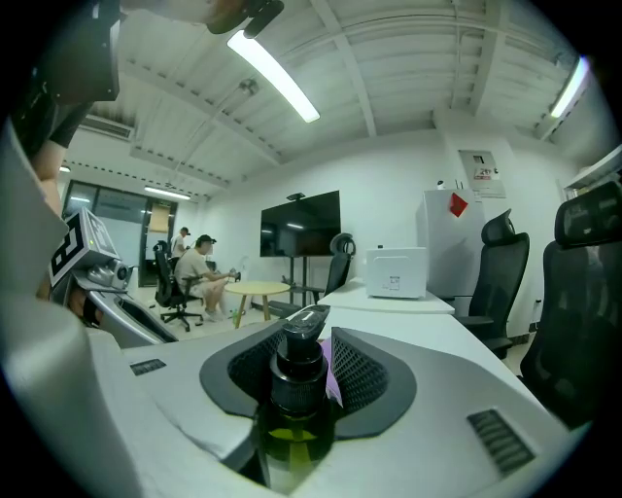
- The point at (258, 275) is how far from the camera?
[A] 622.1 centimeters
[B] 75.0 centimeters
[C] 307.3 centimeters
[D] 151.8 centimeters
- [C] 307.3 centimeters
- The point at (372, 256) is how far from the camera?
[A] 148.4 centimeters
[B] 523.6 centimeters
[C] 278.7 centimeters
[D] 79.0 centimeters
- [D] 79.0 centimeters
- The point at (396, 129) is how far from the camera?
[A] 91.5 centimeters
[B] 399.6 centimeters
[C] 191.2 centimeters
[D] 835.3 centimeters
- [C] 191.2 centimeters
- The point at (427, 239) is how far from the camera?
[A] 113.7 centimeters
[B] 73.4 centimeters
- [A] 113.7 centimeters
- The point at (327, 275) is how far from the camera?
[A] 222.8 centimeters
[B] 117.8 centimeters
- [A] 222.8 centimeters
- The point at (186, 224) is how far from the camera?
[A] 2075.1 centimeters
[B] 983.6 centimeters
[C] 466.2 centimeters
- [C] 466.2 centimeters
